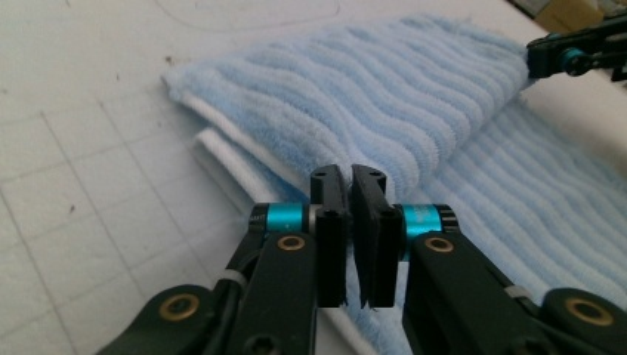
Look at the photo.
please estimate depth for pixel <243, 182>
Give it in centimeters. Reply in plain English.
Measured from the camera, pixel <243, 182> is 11.4 centimeters away.

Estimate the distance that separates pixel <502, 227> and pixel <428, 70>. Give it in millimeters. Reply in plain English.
Measured point to point, pixel <502, 227> and pixel <428, 70> are 104 millimeters apart.

